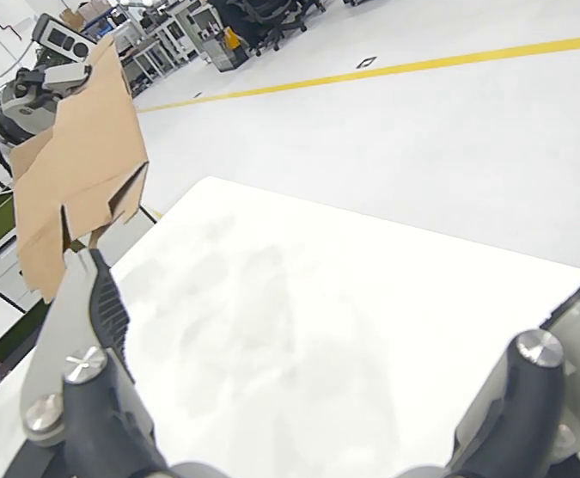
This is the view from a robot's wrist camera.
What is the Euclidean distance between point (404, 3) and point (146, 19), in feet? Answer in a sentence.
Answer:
distance from point (404, 3) to point (146, 19) is roughly 11.3 ft
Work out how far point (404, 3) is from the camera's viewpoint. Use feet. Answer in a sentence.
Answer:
Point (404, 3) appears at a camera distance of 9.9 ft.
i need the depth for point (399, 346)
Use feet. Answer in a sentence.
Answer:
In camera coordinates, point (399, 346) has a depth of 1.1 ft.
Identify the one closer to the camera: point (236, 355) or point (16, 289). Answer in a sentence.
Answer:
Of point (236, 355) and point (16, 289), nearest the camera position is point (236, 355).
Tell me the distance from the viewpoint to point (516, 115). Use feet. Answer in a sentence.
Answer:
Relative to the camera, point (516, 115) sits at a depth of 4.7 ft.
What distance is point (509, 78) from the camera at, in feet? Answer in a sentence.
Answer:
Point (509, 78) lies at roughly 5.3 ft from the camera.
